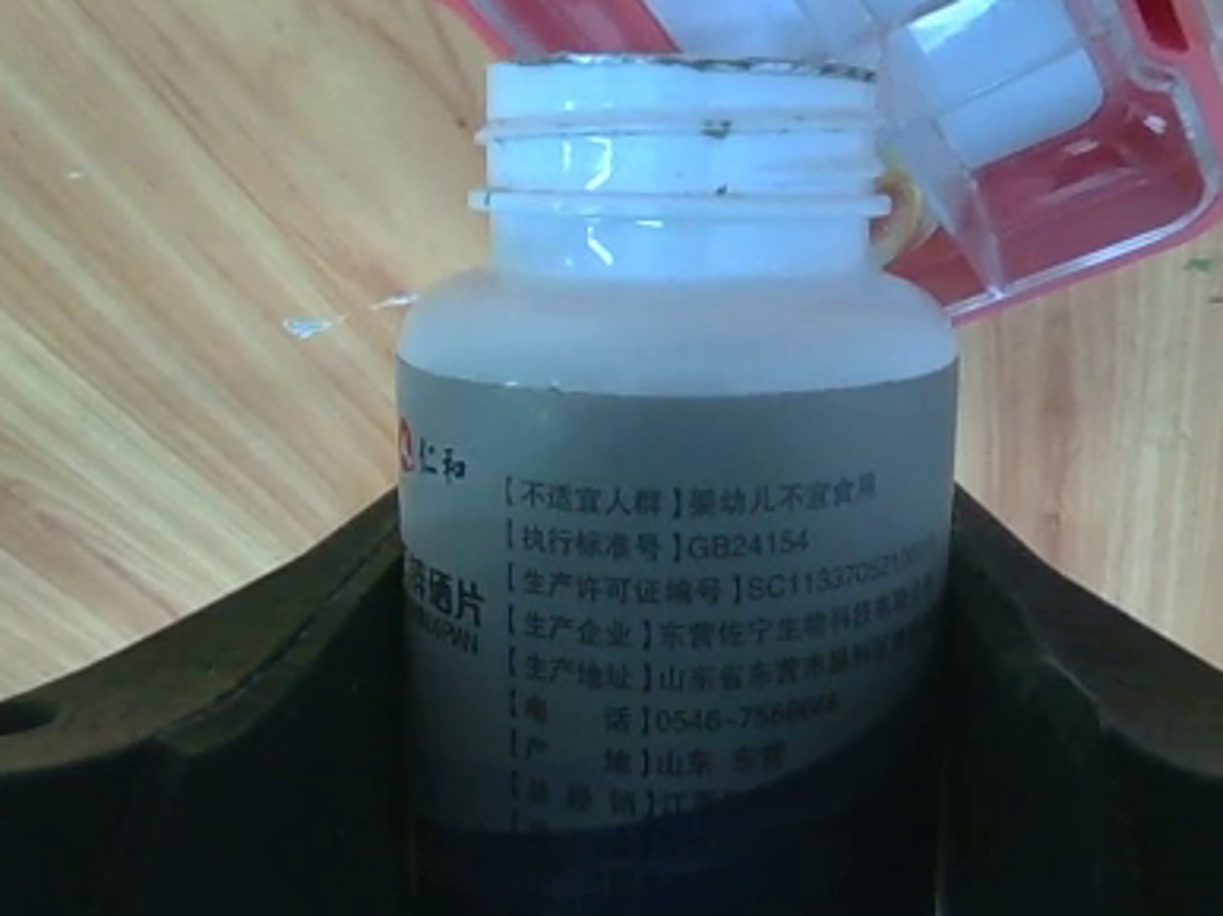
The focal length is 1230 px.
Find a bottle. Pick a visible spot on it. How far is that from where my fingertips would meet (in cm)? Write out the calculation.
Where the fingertips would meet: pixel (686, 496), depth ≈ 14.9 cm
Bottle: pixel (674, 418), depth ≈ 8.9 cm
Forward = object depth - fingertip depth = 8.9 - 14.9 = -6.0 cm
Right of the fingertips ≈ 0.2 cm
Down from the fingertips ≈ -1.3 cm
Total distance = √(forward² + right² + down²) = √((-6.0)² + 0.2² + (-1.3)²) = 6.1 cm
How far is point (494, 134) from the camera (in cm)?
10.2
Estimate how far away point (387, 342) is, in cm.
19.1
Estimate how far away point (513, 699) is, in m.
0.095
